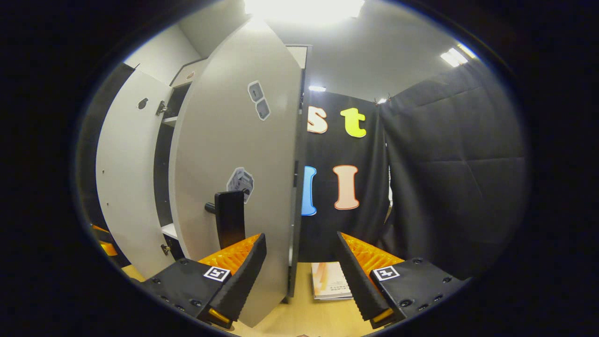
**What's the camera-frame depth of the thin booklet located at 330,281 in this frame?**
17.5 inches

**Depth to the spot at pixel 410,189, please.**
25.8 inches

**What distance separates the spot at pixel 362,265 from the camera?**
3.0 inches

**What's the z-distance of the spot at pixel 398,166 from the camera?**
30.7 inches

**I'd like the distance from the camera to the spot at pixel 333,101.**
39.4 inches

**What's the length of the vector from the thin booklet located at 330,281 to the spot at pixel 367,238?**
20.5 inches

